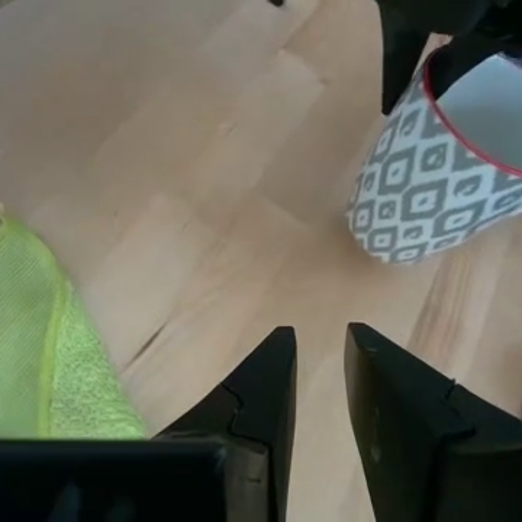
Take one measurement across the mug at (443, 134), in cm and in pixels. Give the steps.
Physical size ≈ 8.2 cm
Endpoints: (417, 75), (485, 227)
Apparent size = √((485 - 417)² + (227 - 75)²) = 167 px
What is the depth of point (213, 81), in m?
0.34
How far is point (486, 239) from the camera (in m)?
0.36
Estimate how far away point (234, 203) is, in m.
0.31
